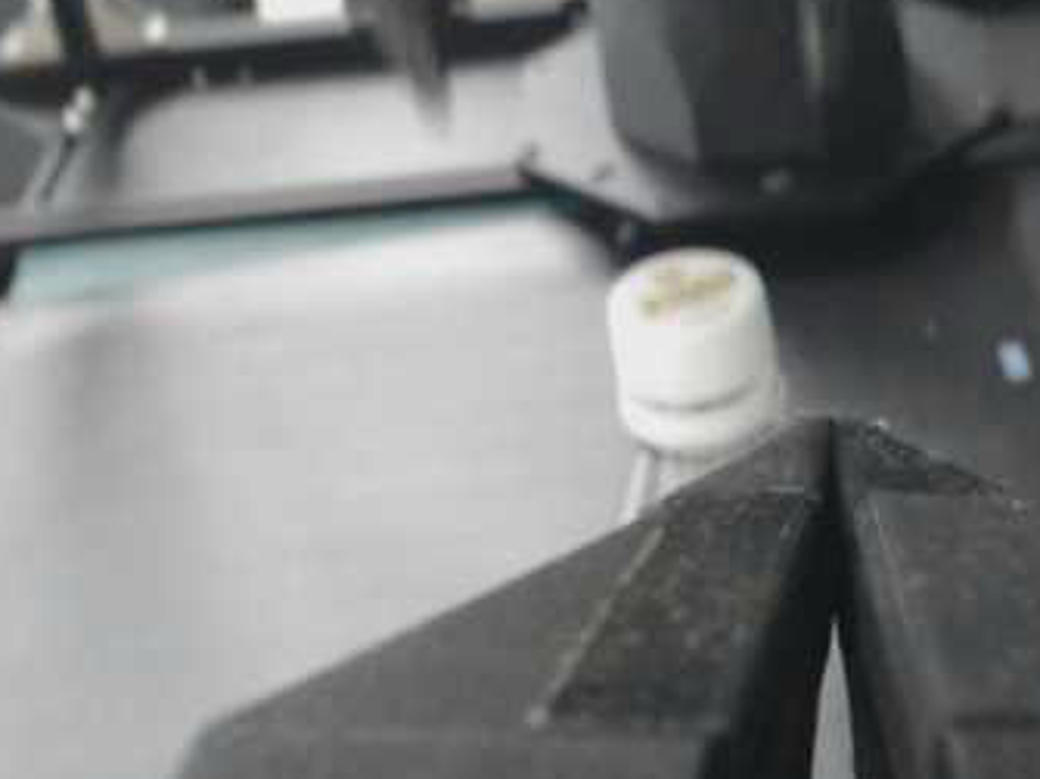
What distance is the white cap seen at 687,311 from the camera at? It's roughly 38.0 cm from the lens.
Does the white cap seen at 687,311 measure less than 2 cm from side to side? No.
